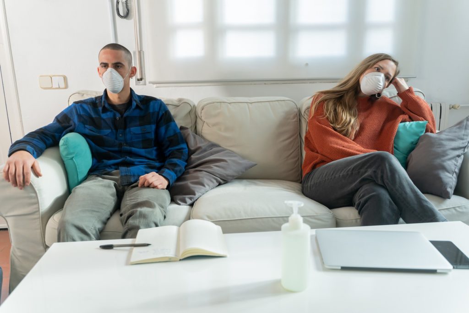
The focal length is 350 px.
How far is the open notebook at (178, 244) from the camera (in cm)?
88.3
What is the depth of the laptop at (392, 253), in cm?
83.9
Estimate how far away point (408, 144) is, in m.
1.662
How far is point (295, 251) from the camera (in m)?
0.688
